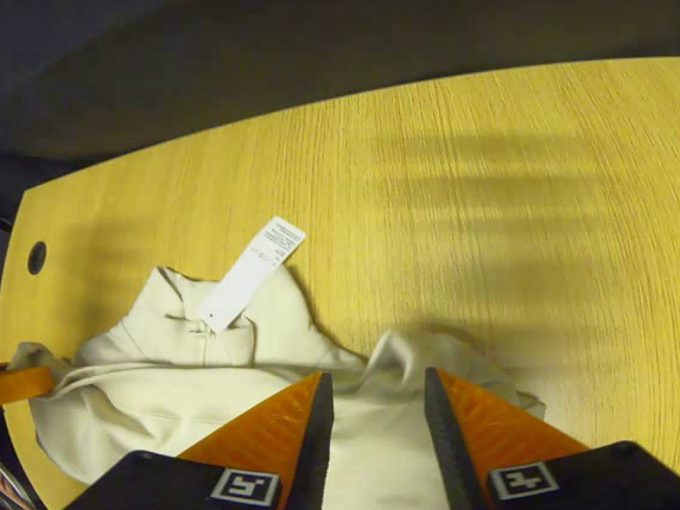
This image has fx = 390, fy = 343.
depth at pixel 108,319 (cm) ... 35.4
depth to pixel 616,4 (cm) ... 17.7
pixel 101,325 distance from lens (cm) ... 35.5
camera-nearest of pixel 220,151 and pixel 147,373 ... pixel 147,373
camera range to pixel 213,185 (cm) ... 36.5
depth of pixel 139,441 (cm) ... 28.2
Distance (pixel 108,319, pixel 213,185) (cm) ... 20.5
